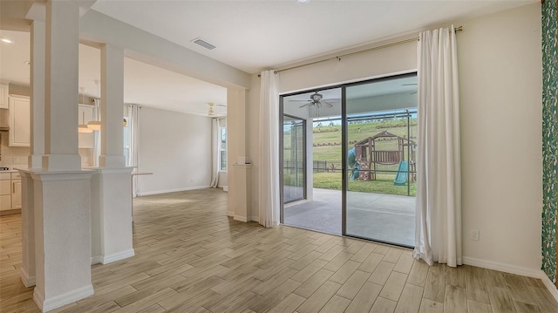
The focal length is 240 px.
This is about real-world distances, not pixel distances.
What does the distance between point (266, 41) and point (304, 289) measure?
9.84 feet

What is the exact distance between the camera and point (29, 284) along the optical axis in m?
2.25

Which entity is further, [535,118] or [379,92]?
[379,92]

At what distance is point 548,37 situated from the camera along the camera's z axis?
7.39 ft

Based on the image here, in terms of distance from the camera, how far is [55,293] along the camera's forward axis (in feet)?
6.34

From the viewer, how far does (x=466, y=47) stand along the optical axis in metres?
2.76

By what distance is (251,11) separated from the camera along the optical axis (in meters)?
2.62

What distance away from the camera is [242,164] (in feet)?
15.2

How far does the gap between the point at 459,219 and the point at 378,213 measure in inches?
56.0

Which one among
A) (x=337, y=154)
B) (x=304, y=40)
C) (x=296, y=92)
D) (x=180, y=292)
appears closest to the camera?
(x=180, y=292)

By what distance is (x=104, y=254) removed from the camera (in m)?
2.71

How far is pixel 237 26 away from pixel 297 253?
2.86 metres

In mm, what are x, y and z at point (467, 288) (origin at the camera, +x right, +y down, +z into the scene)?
(1725, 1203, 2236)

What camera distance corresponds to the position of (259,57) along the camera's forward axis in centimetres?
385

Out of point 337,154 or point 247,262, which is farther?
point 337,154

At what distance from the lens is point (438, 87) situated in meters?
2.77

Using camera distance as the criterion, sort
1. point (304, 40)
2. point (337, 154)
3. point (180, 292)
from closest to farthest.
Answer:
point (180, 292)
point (304, 40)
point (337, 154)

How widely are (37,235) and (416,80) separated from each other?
4.36 meters

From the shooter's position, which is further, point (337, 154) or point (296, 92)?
point (337, 154)

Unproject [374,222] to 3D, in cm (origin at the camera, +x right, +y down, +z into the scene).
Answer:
(153, 106, 393)

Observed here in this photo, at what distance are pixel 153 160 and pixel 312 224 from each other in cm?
585

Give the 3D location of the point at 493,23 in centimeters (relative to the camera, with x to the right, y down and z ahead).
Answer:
(230, -144, 263)

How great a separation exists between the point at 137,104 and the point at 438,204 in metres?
7.83
